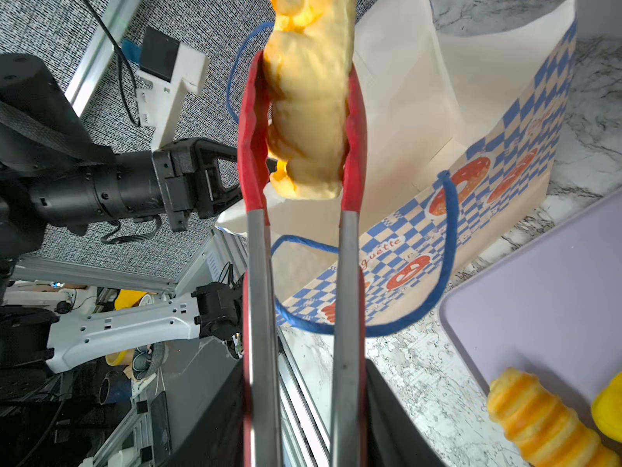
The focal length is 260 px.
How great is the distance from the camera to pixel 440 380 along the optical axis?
36.1 centimetres

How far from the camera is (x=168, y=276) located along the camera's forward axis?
0.809 meters

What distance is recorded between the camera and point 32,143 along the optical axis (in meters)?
0.173

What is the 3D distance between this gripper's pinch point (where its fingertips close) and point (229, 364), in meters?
0.574

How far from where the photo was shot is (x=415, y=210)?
17.3 centimetres

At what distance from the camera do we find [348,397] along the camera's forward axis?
70 millimetres

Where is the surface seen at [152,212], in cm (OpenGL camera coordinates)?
(-15.0, 1.9, -24.3)

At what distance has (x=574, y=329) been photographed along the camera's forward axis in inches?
11.73

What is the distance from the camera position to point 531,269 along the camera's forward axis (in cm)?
33.1

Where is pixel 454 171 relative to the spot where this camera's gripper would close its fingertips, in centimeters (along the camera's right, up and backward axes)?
(8.8, 8.2, -5.9)

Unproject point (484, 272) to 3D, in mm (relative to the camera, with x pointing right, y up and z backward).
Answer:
(229, -47, -352)

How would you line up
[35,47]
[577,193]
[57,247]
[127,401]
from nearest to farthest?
[577,193], [35,47], [57,247], [127,401]

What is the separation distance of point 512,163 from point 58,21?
0.638m

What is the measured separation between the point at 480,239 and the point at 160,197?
0.344 m

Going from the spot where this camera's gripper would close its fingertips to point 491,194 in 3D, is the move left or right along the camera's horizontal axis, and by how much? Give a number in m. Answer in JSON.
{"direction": "right", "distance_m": 0.151}

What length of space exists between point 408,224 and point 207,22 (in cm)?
55.0

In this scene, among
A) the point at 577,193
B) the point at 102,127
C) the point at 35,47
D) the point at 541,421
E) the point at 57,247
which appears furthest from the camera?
the point at 57,247

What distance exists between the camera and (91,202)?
22.2 cm

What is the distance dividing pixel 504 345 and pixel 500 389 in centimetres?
5.9

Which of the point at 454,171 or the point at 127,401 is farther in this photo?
the point at 127,401

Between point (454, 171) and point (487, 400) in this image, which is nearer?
point (454, 171)

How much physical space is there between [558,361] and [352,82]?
0.375 m

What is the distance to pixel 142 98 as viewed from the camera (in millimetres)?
221

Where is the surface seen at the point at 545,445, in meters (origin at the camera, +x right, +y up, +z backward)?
(0.223, -0.188, -0.259)

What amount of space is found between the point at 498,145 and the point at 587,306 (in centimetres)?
26.6

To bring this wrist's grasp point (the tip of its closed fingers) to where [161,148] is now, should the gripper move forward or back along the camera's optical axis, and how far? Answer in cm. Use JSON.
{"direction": "forward", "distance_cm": 11.3}
